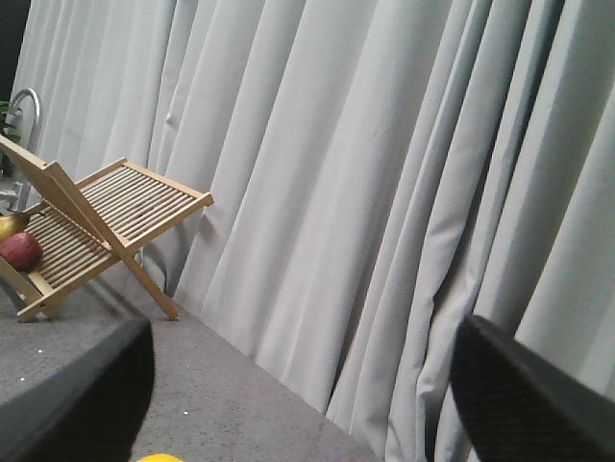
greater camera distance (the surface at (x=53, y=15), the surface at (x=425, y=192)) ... the surface at (x=53, y=15)
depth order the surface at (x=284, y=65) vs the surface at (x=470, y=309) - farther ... the surface at (x=284, y=65)
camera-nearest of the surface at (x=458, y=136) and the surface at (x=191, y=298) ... the surface at (x=458, y=136)
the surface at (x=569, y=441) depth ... 2.6 inches
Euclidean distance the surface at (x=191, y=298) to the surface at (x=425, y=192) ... 24.2 inches
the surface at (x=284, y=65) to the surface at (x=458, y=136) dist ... 17.4 inches
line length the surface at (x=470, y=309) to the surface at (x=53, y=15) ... 83.8 inches
